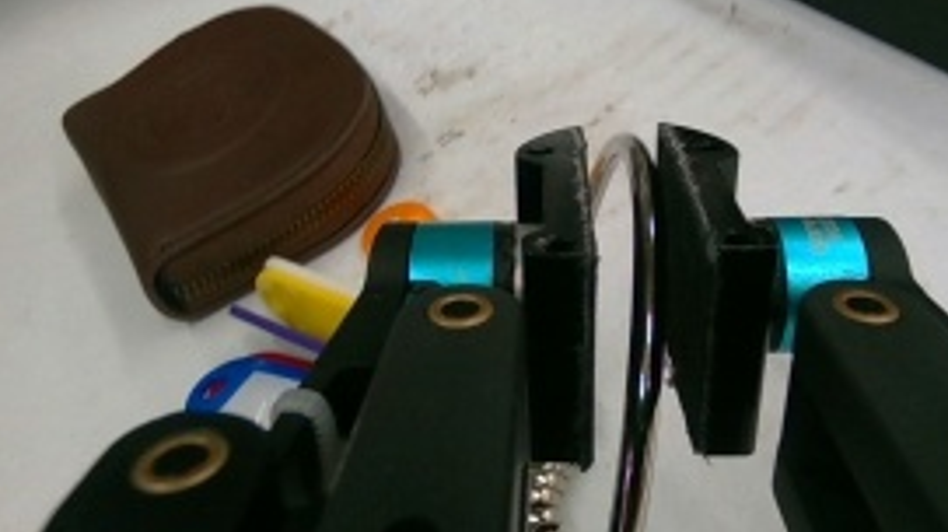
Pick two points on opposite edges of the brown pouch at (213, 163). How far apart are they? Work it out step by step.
True size: about 8.0 cm
Edges: (113, 218), (369, 80)
Size in pixels = sqrt((369 - 113)^2 + (218 - 80)^2) = 291 px
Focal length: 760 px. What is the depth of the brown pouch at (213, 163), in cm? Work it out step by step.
Depth = focal length * true size / size in pixels = 760 * 8.0 / 291 = 20.9 cm
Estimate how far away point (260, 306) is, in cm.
21.0
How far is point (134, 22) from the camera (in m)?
0.337
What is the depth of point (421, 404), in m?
0.062
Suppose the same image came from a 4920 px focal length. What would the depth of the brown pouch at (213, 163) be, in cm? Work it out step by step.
Depth = focal length * true size / size in pixels = 4920 * 8.0 / 291 = 135.3 cm
